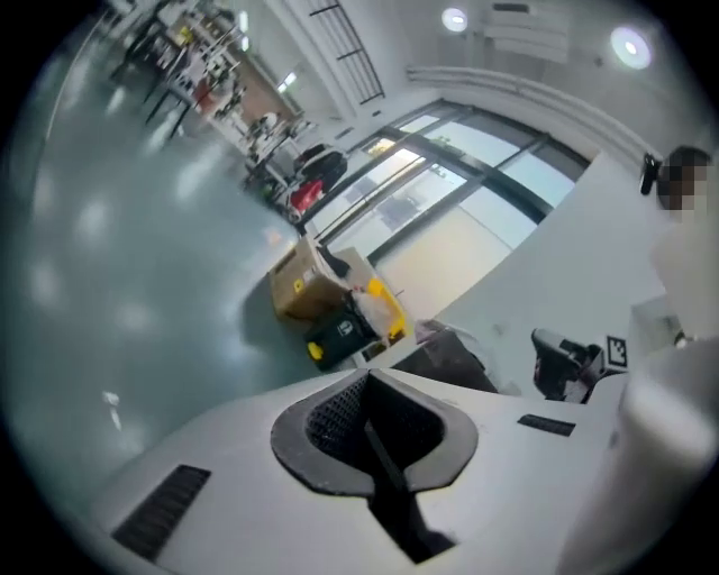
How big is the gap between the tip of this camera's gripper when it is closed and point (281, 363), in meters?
1.036

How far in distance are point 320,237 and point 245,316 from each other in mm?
1728

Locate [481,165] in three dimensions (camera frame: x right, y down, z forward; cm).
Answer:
(149.0, -153.0, 166.5)

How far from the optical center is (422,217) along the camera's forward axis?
1.836m

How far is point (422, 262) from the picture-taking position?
5.711 feet

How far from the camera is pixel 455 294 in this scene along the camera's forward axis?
149.8cm

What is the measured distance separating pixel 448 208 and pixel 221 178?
9.063 feet

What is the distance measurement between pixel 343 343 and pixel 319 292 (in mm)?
368

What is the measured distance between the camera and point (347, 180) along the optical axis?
2599 mm

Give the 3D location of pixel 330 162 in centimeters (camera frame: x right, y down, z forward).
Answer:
(-51.5, -187.9, 225.7)

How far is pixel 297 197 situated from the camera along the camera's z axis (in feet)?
7.435

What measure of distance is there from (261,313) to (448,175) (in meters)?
2.630

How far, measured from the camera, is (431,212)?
1.813 m

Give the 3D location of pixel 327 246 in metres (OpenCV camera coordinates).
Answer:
(-0.522, -0.546, 2.347)

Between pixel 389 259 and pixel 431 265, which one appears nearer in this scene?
pixel 431 265

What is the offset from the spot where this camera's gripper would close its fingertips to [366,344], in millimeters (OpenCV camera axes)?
(6, 310, 908)

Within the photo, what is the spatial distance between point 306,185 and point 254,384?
2.584 metres

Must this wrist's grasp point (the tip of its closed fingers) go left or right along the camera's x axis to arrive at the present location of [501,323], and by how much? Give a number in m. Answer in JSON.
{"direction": "right", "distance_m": 0.961}

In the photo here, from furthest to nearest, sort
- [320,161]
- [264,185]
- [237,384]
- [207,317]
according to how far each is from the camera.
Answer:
[264,185]
[320,161]
[207,317]
[237,384]

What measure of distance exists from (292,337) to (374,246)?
1374 mm

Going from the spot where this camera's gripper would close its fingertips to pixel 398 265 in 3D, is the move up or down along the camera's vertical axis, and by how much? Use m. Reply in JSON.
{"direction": "up", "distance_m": 0.268}

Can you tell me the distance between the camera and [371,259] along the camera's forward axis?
1948mm

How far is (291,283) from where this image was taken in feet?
3.642

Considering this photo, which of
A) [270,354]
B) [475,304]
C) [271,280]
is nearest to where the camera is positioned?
[270,354]

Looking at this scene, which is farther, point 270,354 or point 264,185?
point 264,185

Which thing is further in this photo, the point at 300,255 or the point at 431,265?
the point at 431,265

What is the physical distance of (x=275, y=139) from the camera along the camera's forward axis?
363.2 centimetres
